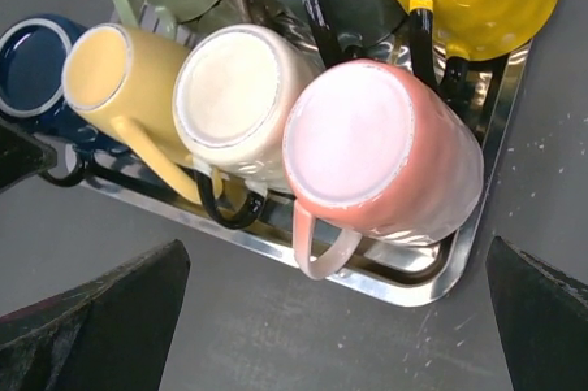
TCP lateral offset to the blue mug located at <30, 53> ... Left: 22 centimetres.
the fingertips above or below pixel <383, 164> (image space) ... Below.
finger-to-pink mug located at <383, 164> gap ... 9 centimetres.
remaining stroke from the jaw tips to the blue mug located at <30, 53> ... 21 centimetres.
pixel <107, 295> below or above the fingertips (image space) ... Below.
